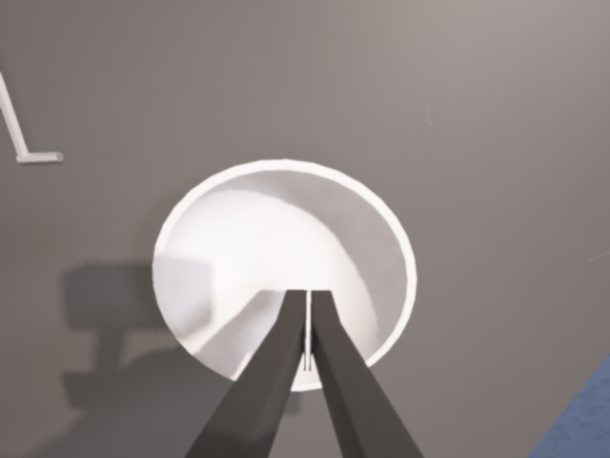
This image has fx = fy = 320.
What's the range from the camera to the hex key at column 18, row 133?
about 13.3 centimetres
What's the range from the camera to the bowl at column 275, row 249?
about 14.8 centimetres
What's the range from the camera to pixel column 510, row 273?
about 15.4 centimetres
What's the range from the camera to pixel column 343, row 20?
about 11.9 centimetres
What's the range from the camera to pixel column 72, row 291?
about 16.3 centimetres
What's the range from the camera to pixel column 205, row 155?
about 13.7 centimetres
